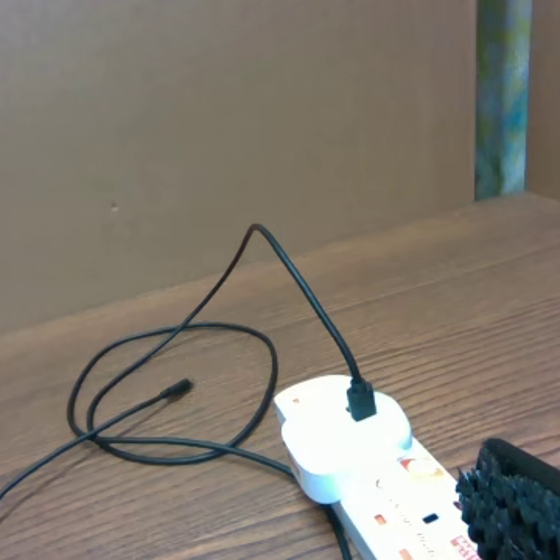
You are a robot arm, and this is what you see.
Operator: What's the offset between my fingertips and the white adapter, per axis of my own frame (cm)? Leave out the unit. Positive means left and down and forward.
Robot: -7.2, +13.5, +13.0
